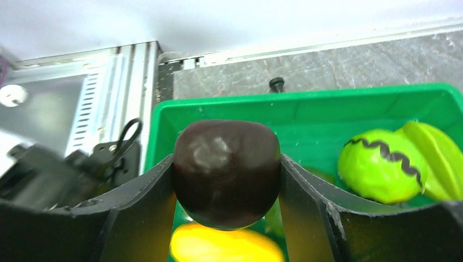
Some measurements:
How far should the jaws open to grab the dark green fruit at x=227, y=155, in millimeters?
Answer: 55 millimeters
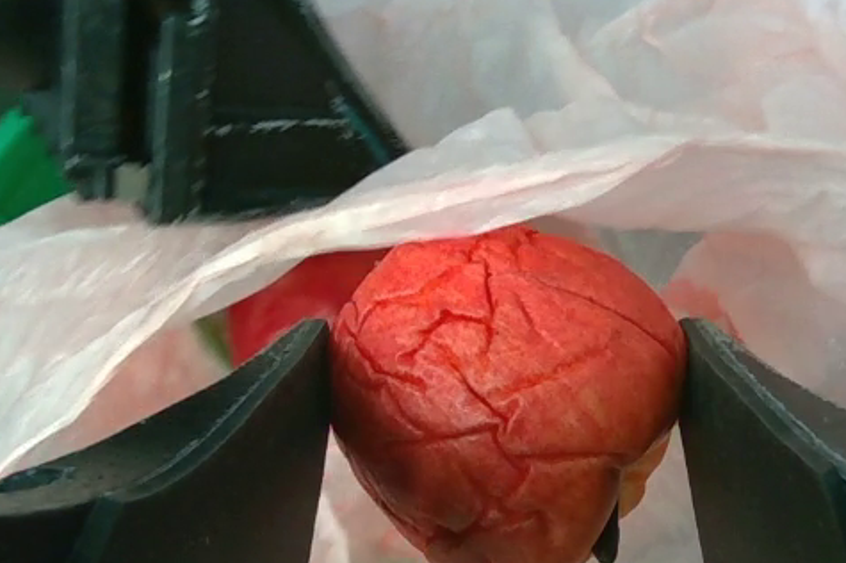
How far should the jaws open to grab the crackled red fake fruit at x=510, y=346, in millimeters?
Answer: 59 millimeters
